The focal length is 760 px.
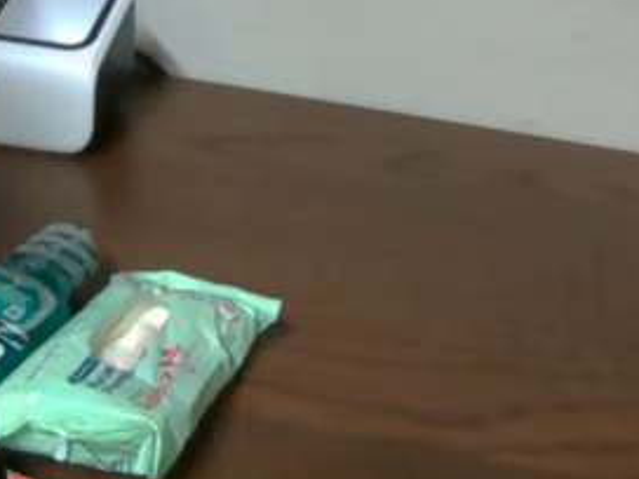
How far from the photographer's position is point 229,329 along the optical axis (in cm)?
33.0

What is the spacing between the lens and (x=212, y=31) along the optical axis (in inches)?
23.20

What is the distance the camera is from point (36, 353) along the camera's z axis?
298 millimetres

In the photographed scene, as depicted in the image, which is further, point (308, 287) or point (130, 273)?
point (308, 287)

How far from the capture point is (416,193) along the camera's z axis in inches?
19.50

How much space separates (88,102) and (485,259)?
25.3 centimetres

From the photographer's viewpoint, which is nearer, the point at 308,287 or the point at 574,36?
the point at 308,287

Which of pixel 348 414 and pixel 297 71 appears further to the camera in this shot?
pixel 297 71

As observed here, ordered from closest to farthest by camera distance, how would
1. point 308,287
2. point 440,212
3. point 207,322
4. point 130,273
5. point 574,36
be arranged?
1. point 207,322
2. point 130,273
3. point 308,287
4. point 440,212
5. point 574,36

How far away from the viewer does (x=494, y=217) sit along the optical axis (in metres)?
0.48

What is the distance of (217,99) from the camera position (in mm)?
585

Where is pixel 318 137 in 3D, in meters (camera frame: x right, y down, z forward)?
(0.000, -0.074, 0.550)

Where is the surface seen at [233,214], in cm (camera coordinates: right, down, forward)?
(-4.9, -1.5, 45.2)

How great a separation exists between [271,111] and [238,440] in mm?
322

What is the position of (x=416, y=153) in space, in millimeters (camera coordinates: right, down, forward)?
(71, -62, 546)

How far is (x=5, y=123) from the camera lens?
1.559 ft

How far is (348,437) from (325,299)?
9.3 centimetres

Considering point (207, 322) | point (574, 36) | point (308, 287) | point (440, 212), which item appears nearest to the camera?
point (207, 322)

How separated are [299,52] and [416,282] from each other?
251 mm

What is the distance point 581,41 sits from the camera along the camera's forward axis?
1.801ft

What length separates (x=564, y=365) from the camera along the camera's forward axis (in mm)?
370

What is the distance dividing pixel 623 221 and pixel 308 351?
0.843 ft

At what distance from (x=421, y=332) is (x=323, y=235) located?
0.306 feet
